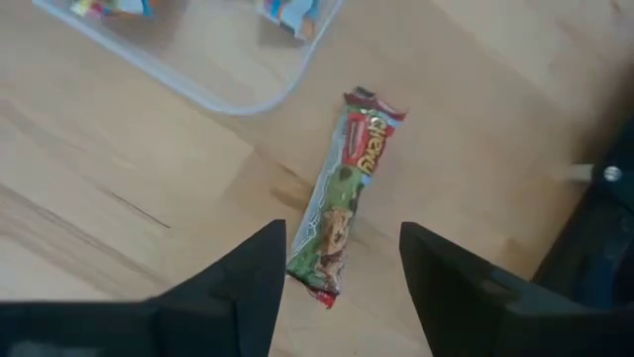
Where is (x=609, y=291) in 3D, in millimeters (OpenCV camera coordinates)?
(175, 67, 189)

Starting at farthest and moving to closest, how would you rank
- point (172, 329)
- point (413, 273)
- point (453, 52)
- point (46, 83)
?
point (453, 52), point (46, 83), point (413, 273), point (172, 329)

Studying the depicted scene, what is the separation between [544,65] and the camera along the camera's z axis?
0.206m

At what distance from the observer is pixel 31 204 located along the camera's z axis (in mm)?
170

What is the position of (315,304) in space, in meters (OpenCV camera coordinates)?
(0.000, 0.077, 0.195)

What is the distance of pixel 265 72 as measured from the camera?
0.182 metres

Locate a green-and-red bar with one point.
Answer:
(346, 202)

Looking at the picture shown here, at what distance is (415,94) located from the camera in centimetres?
19.5

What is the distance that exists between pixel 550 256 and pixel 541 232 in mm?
16

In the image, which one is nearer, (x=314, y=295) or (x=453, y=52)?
(x=314, y=295)

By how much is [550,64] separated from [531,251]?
0.403 feet

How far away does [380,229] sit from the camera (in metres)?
0.197

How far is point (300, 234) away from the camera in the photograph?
185mm

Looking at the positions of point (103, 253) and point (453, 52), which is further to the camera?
point (453, 52)

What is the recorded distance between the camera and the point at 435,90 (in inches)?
7.75

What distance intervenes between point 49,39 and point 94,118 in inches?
1.79

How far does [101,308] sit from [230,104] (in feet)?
0.523

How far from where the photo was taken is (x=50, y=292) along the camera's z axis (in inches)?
6.86
